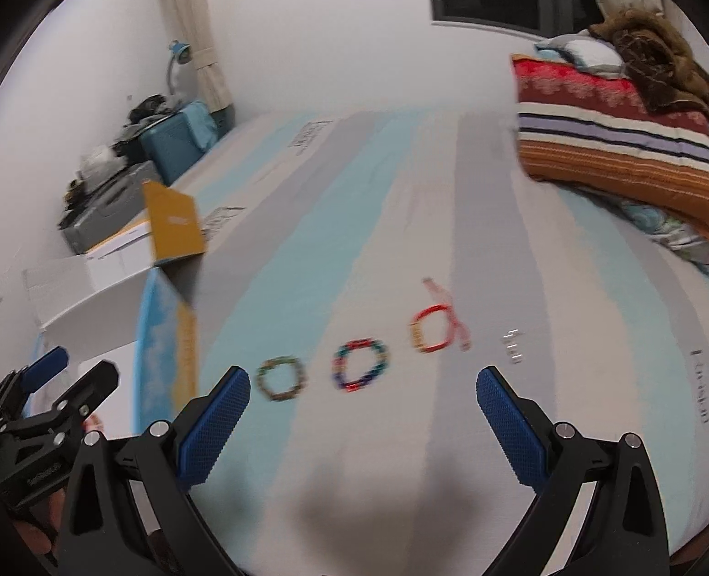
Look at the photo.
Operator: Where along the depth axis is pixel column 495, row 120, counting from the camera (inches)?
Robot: 32.4
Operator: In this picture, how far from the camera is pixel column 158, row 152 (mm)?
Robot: 832
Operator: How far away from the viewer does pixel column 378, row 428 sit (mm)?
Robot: 262
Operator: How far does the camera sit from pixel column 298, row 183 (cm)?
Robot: 68.0
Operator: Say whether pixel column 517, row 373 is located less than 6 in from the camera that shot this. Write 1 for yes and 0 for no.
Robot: 0
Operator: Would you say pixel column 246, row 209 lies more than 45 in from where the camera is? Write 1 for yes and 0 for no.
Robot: 0
